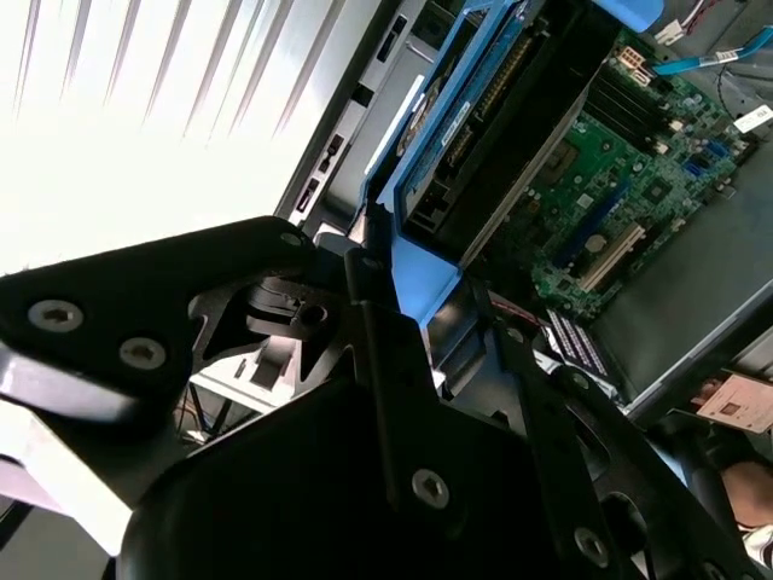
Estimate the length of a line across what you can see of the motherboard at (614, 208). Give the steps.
Actual size ≈ 24.4 cm
Edge pixels: (553, 305), (693, 87)
Size in pixels = √((693 − 553)² + (305 − 87)²) = 259 px
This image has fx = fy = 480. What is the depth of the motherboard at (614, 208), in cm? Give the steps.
Depth = focal length × actual size / size in pixels = 480 × 24.4 / 259 = 45.2 cm
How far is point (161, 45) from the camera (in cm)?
44.0
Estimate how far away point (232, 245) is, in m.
0.10
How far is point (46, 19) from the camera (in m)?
0.43
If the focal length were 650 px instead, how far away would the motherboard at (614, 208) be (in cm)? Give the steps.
Depth = focal length × actual size / size in pixels = 650 × 24.4 / 259 = 61.2 cm
